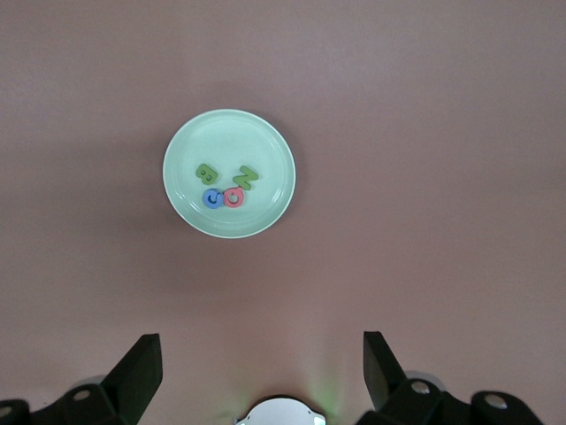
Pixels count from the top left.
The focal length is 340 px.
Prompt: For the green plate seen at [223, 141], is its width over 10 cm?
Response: Yes.

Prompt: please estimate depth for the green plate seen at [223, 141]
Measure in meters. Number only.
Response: 0.515

